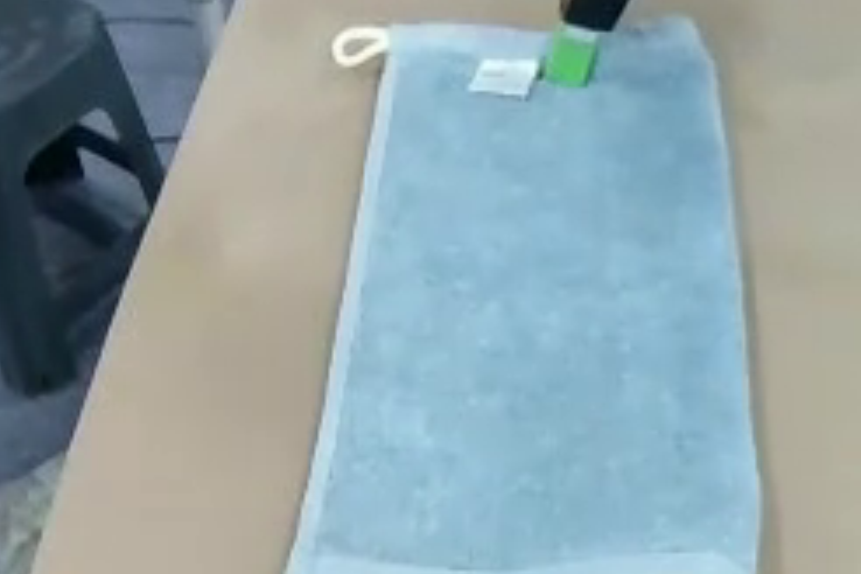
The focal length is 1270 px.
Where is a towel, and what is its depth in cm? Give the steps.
Location: (537, 460)
Edge pixels: (337, 332), (743, 332)
Span in pixels = 743 - 337 = 406 px
Physical span ≈ 17.8 cm
Depth = focal length · physical span / span in pixels = 1270 · 17.8 / 406 = 55.7 cm
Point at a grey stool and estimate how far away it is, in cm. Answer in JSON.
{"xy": [40, 50], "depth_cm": 134.3}
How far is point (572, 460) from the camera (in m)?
0.511
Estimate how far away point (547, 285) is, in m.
0.570
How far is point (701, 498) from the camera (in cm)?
50.6
